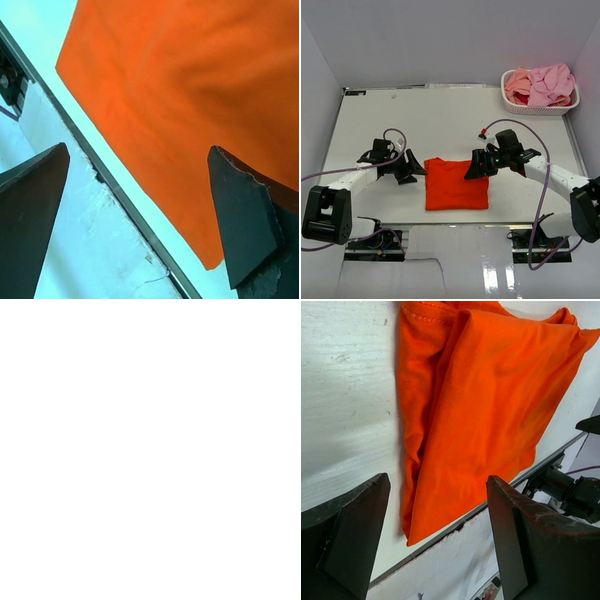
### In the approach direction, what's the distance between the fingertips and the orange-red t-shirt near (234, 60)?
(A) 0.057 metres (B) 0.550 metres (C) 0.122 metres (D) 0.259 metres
(A)

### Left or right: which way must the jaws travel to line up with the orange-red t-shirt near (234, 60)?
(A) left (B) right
(B)

